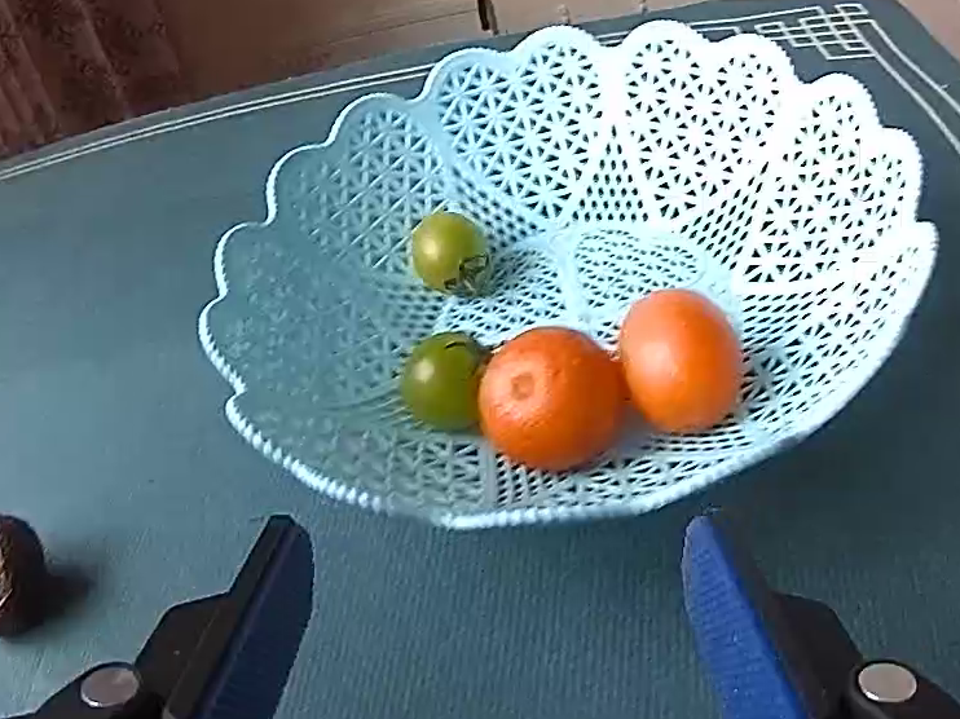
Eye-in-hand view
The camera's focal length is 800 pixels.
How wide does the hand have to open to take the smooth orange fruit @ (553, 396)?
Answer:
~3.9 centimetres.
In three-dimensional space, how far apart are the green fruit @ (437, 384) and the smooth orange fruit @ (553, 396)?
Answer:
~4.0 centimetres.
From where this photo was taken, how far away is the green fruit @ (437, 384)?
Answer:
~23.2 centimetres.
